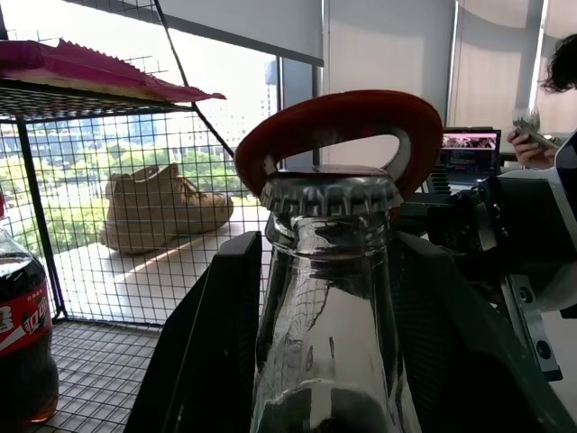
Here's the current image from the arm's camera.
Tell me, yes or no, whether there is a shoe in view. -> Yes, a tan one.
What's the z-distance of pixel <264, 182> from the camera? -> 8.4 cm.
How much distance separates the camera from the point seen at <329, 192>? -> 7.5 cm.
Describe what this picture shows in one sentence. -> A clear glass bottle with a metal cap stands between dark gripper fingers with a red-handled tool at its top, while a wire rack, a tan shoe and a bottle of dark soda appear near a bright window.
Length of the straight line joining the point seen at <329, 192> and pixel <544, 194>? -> 12.5 cm.
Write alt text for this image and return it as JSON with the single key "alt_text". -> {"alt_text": "Close view of a capped glass bottle between black gripper fingers, with a red-handled tool at the cap and a wire rack by a window behind it."}
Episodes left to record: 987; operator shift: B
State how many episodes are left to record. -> 987 episodes
